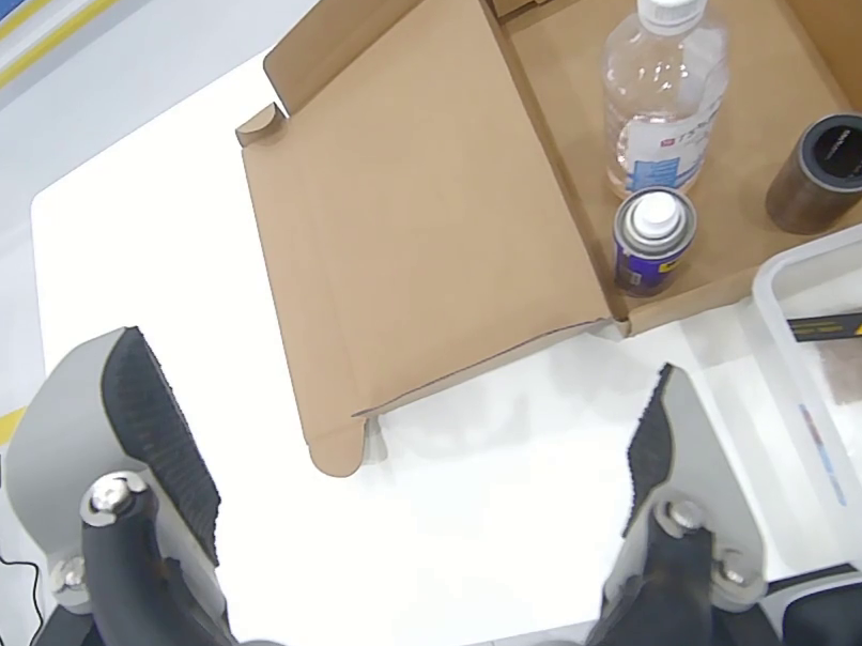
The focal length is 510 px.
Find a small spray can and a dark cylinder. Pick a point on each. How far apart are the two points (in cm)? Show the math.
Small spray can: at (655, 226), depth ≈ 28.0 cm
Dark cylinder: at (840, 158), depth ≈ 30.0 cm
Gap in the image plane ≈ 13.6 cm
Depth gap = 30.0 − 28.0 = 2.0 cm
Distance = √(gap in the image plane² + depth gap²) = √(13.6² + 2.0²) = 13.7 cm
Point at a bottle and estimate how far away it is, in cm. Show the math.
Location: (663, 64)
Edges: (602, 73), (726, 70)
Size in pixels = √((726 − 602)² + (73 − 70)²) = 124 px
True size ≈ 6.1 cm
Distance = focal length × true size ÷ size in pixels = 510 × 6.1 ÷ 124 = 25.1 cm
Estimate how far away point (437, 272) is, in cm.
38.9
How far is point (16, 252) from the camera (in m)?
1.84
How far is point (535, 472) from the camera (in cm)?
38.5
